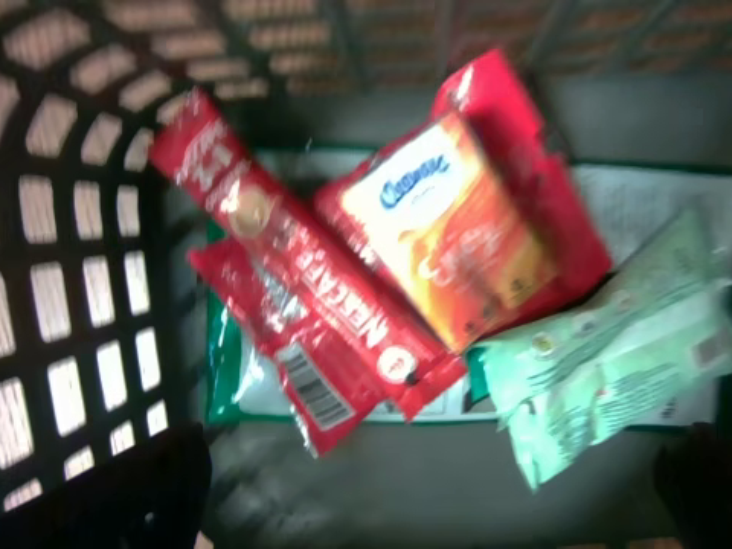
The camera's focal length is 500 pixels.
1. Consider the barcode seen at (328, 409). Is the orange box seen at (450, 235) to its right or its left in the image?
right
2. Is the orange box seen at (450, 235) slimmer than 3 cm? (Y/N)
N
3. Relative to the photo, should the orange box seen at (450, 235) be pushed down or up so it arrives at the barcode?
down
